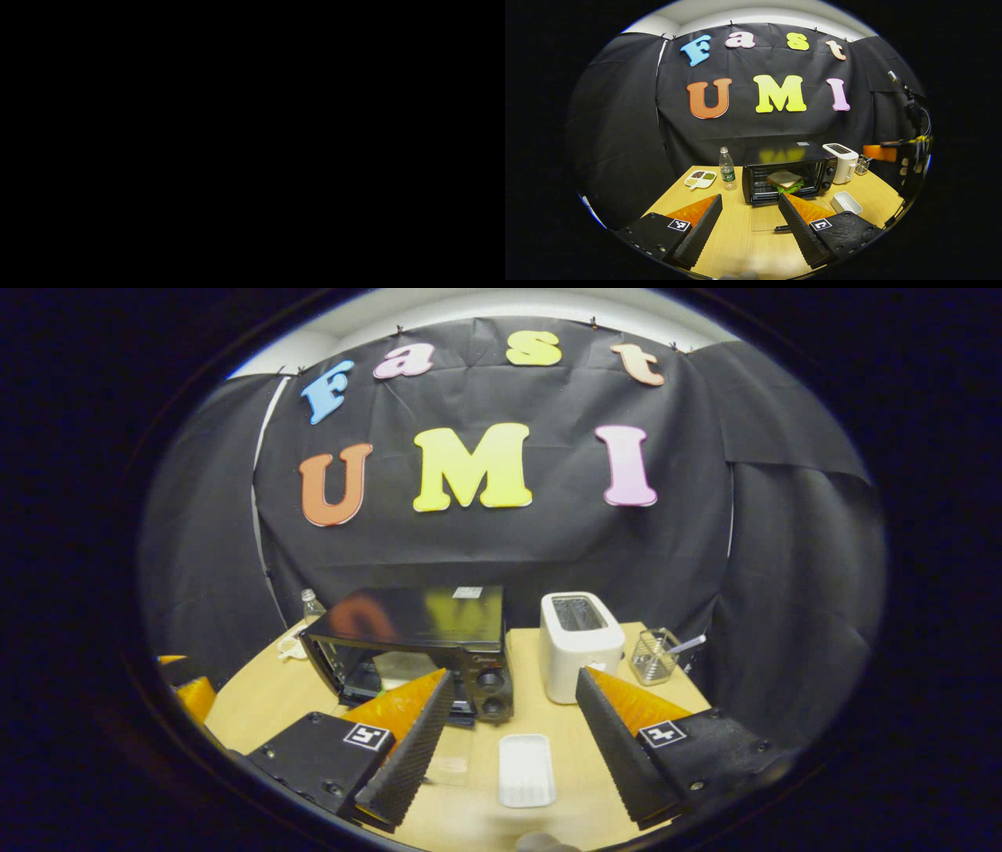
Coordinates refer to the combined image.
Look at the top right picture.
Point (795, 224): less than 4cm from camera?

Nope

Point (663, 165): less than 28cm from camera?

Nope

The oven near (786, 171): less than 74cm from camera?

Yep

Point (662, 185): less than 140cm from camera?

Yep

Point (830, 64): less than 40cm from camera?

Nope

Point (688, 202): less than 20cm from camera?

Nope

